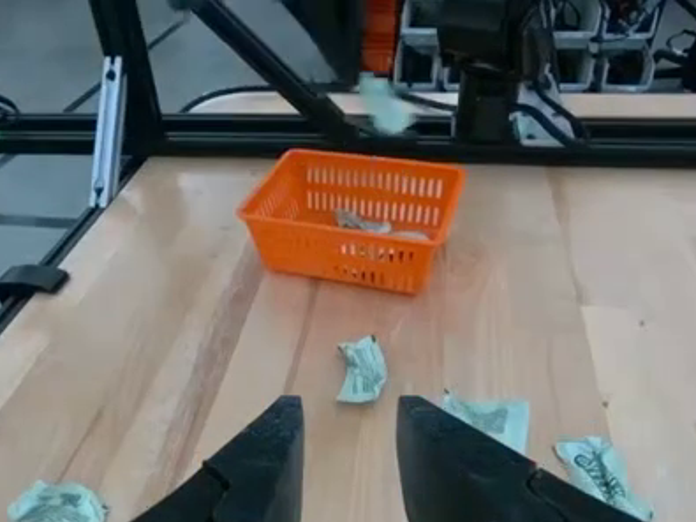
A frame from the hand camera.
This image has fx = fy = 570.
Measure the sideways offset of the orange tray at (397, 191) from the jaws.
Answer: Right 7.4 cm.
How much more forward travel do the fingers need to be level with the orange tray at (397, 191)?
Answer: 38.8 cm.
